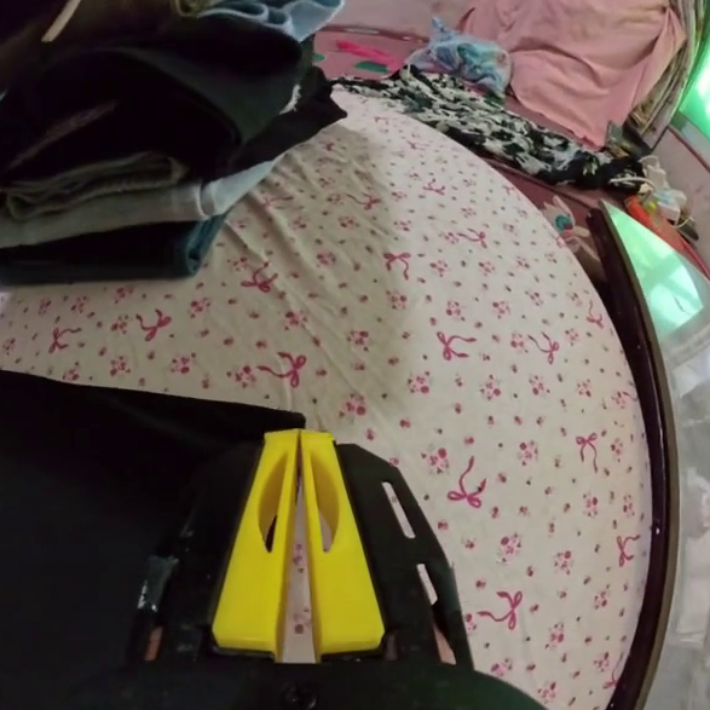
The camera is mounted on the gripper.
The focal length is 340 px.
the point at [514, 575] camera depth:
7 in.
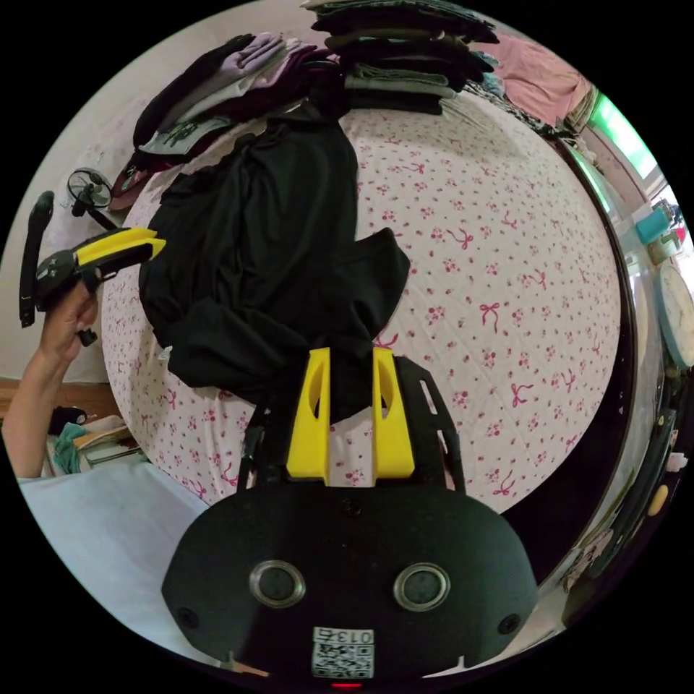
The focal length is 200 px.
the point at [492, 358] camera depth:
6 in.
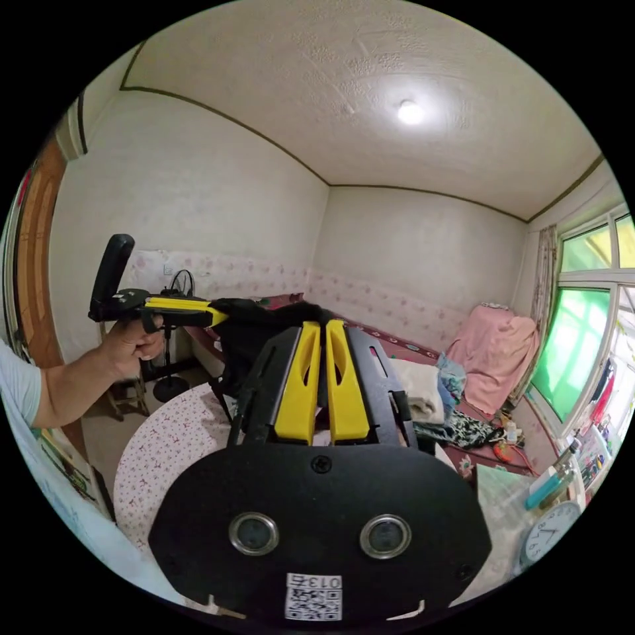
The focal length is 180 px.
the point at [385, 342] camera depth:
83 in.
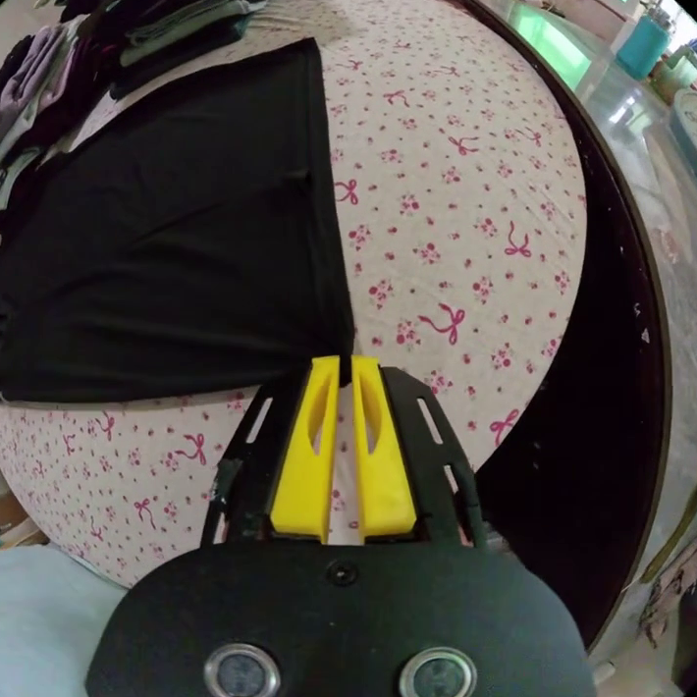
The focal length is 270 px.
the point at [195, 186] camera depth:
8 in.
